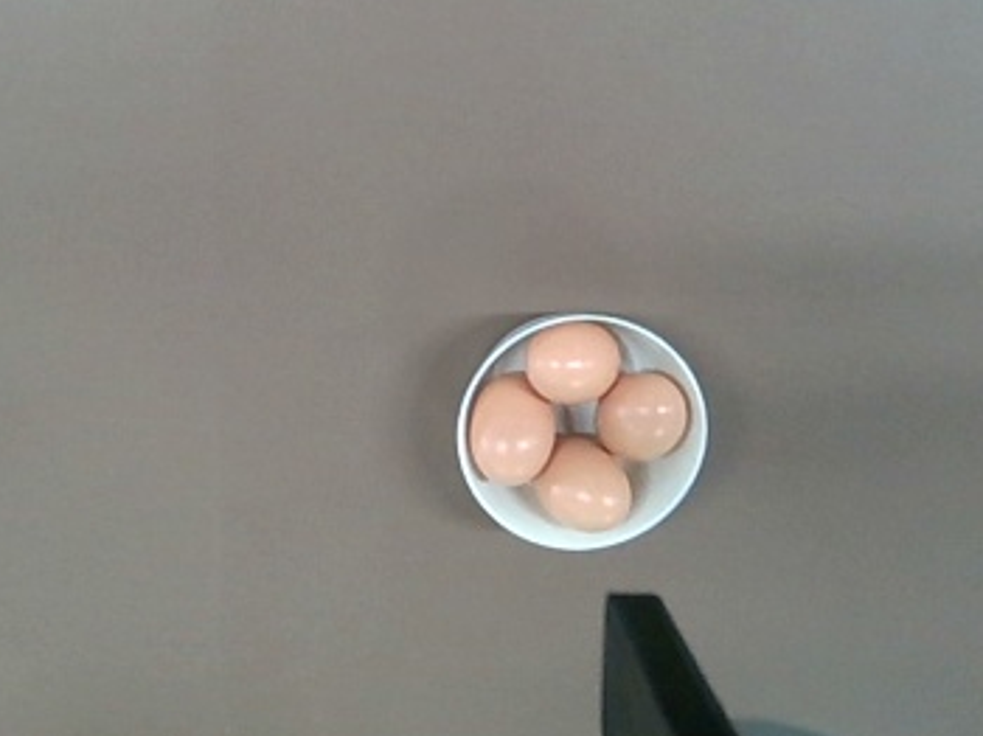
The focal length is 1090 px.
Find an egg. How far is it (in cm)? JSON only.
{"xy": [512, 428], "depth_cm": 51.7}
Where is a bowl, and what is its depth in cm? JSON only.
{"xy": [661, 481], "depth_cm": 53.1}
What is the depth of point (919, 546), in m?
0.575
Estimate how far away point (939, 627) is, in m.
0.583
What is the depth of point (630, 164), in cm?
54.0
